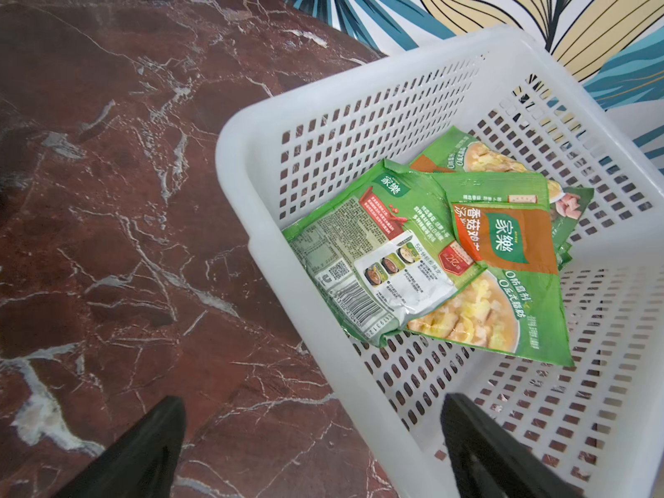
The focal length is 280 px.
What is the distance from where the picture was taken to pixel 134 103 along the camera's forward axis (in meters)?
0.24

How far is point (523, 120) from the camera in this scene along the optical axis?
30.3 centimetres

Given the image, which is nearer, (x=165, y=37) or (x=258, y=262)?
(x=258, y=262)

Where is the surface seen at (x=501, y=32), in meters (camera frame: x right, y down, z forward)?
(0.158, -0.190, 0.272)

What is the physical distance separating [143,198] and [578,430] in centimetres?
33.2

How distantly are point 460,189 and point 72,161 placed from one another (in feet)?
1.10

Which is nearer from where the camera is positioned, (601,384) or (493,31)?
(601,384)

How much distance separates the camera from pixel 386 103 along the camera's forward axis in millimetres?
220

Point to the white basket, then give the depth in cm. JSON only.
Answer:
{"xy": [243, 181], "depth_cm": 13.1}

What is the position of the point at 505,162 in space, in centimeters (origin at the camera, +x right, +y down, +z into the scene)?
(18.2, -8.5, 30.8)

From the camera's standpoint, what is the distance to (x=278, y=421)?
194 mm

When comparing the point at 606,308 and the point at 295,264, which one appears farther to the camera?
the point at 606,308

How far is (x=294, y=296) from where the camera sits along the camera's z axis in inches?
4.79

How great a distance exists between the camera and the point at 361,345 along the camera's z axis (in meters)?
0.23

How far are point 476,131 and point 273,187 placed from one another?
0.27 meters

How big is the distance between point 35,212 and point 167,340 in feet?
0.42

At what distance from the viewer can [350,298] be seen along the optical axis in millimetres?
214

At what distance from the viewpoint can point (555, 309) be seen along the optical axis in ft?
0.72
